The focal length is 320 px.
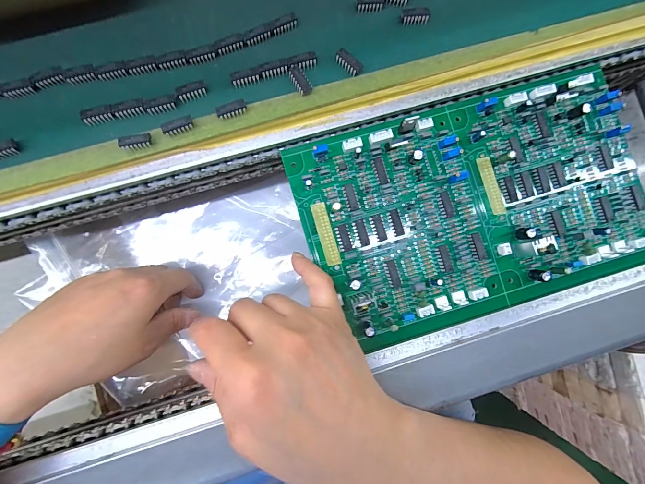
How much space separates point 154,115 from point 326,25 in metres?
0.131

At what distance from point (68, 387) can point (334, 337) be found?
0.156 m

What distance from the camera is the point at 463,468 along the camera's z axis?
0.559 ft

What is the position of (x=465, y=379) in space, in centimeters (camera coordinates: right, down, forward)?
(9.2, 8.8, 20.3)

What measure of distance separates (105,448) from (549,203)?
33.5 centimetres

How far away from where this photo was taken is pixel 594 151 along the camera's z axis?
22.9cm

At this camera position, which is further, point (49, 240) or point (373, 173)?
point (49, 240)

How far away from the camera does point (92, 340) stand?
187 mm

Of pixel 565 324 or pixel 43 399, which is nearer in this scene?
pixel 43 399

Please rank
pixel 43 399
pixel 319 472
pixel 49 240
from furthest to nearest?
pixel 49 240 > pixel 43 399 > pixel 319 472

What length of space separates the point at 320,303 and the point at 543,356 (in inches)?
5.97

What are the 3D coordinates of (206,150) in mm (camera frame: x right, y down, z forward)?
(-77, -61, 210)

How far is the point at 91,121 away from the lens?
19.8 centimetres

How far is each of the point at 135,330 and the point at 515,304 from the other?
257 mm

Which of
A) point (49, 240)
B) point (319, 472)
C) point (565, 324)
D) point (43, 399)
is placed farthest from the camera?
point (49, 240)

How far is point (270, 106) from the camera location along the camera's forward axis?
0.208m

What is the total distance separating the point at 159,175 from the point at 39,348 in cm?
12.1

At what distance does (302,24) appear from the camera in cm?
21.8

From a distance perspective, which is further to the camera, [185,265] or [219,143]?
[185,265]

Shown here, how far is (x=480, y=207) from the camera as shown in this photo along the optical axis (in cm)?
22.4

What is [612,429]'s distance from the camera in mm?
528

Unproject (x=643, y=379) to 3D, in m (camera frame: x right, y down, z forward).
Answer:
(0.480, 0.205, 0.473)

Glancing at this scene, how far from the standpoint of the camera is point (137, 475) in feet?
0.626
